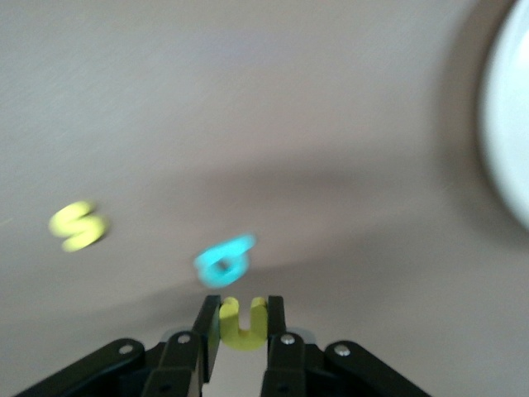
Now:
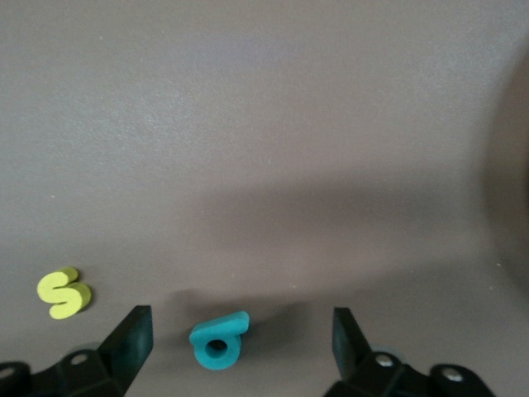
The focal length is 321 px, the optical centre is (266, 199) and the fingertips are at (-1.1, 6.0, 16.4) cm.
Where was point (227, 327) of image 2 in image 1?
[234, 246]
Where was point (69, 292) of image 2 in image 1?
[85, 224]
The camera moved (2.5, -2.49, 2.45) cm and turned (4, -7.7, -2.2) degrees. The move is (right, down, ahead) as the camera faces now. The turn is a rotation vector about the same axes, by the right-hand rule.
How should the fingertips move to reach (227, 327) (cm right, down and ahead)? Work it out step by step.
Same point in image 1: (234, 246)
Lens distortion: small
Corrected for the turn = (234, 246) rotated by (-4, 7.7, 2.2) degrees = (275, 268)
Disparity in y = 268 − 327 = -59 px
Pixels from centre = 268 − 199 = 69 px
Depth = (focal length × move down − pixels from centre × move ahead) ÷ disparity = (321 × (-2.49) − 69 × 2.45) ÷ (-59) = (-799.29 − 169.05) ÷ (-59) = -968.34 ÷ (-59) = 16.4 cm
Right of the camera = (x − centre x) × depth ÷ focal length = (227 − 266) × 16.4 ÷ 321 = -2.0 cm
Down from the camera = (y − centre y) × depth ÷ focal length = (327 − 199) × 16.4 ÷ 321 = 6.5 cm
From the fingertips = (right, down, depth) − fingertips = (-2.0, 6.5, 16.4) − (-1.1, 6.0, 16.4) = (-0.9, 0.5, 0.0) cm
Would the fingertips close on that exact spot? yes
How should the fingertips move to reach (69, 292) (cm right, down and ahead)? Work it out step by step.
Same point in image 1: (85, 224)
Lens distortion: small
Corrected for the turn = (85, 224) rotated by (-4, 7.7, 2.2) degrees = (136, 239)
Disparity in x = 136 − 69 = 67 px
Pixels from centre = 136 − 266 = -130 px
Depth = (focal length × move right − pixels from centre × move ahead) ÷ disparity = (321 × 2.5 − (-130) × 2.45) ÷ 67 = (802.5 − (-318.5)) ÷ 67 = 1121 ÷ 67 = 16.7 cm
Right of the camera ≈ -10.4 cm
Down from the camera ≈ 4.9 cm
From the fingertips = (right, down, depth) − fingertips = (-10.4, 4.9, 16.7) − (-1.1, 6.0, 16.4) = (-9.3, -1.1, 0.3) cm
Would the fingertips close on that exact spot? no
